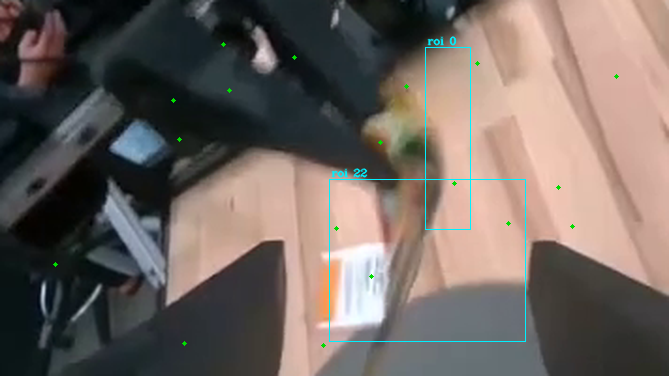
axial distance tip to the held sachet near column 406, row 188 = 4.8 cm
